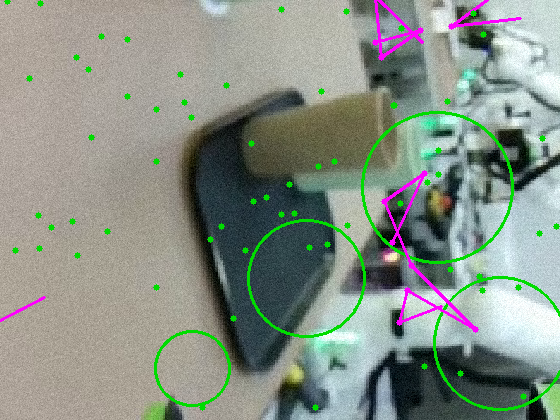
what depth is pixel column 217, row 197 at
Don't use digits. Twenty-five inches
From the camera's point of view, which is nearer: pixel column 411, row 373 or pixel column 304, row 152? Pixel column 304, row 152
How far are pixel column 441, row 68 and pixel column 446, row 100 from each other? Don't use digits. Five inches
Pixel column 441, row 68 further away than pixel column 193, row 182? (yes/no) Yes
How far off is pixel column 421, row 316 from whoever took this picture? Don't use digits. Forty-five inches
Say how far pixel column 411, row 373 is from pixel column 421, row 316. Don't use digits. Seventy inches
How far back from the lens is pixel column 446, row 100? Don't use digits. One hundred inches
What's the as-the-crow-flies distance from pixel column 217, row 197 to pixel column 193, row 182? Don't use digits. Two inches
